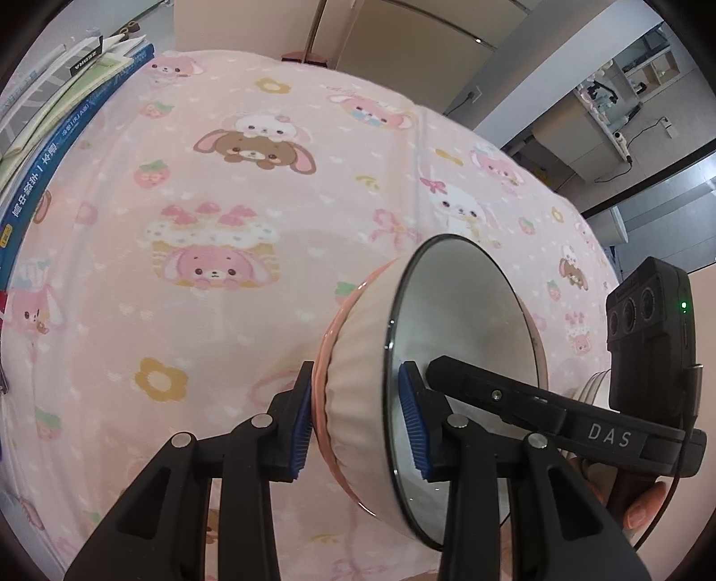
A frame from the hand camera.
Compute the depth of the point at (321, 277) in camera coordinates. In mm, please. 171
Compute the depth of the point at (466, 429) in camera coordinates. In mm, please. 71
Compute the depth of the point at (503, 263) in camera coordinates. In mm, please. 235
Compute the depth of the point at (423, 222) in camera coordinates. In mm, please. 211
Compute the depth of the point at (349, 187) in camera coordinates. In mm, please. 195
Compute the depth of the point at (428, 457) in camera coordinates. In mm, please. 66
